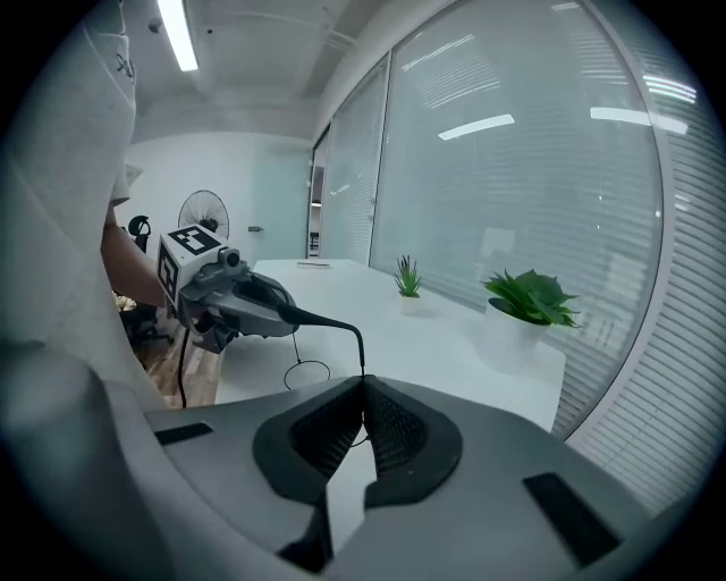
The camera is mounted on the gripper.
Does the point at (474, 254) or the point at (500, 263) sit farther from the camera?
The more distant is the point at (474, 254).
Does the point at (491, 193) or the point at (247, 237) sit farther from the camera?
The more distant is the point at (247, 237).
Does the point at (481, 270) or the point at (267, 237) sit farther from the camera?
The more distant is the point at (267, 237).
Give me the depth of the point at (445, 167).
Estimated at 499 mm.
